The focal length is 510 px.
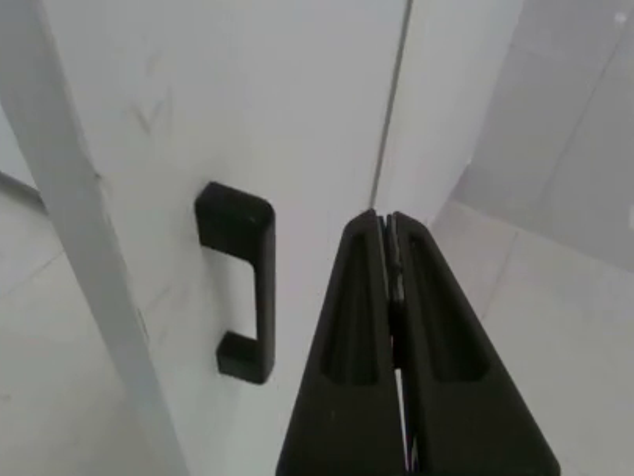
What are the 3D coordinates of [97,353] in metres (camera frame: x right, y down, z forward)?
(-0.370, 0.197, 0.899)

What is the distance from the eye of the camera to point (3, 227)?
108.6cm

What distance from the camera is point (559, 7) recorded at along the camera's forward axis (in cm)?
88.6

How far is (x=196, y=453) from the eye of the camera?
216 millimetres

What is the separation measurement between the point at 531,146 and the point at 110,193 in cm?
109.6

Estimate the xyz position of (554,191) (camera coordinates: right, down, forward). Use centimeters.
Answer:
(52.9, -10.2, 110.4)

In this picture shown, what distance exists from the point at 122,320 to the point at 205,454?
0.113 meters

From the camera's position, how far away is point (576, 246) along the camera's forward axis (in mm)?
1138

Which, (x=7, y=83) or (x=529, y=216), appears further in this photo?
(x=529, y=216)

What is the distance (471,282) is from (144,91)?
39.74 inches

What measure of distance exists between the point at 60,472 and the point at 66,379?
151mm

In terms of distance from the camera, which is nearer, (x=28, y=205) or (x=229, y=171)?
(x=229, y=171)

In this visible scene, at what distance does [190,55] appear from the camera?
0.131m

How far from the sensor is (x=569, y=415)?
850 millimetres

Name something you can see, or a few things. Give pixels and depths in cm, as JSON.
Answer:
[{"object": "black door handle", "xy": [265, 282], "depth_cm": 17.3}]

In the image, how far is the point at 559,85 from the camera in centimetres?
96.4

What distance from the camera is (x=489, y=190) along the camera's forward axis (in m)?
1.189

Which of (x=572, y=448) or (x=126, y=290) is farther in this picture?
(x=572, y=448)
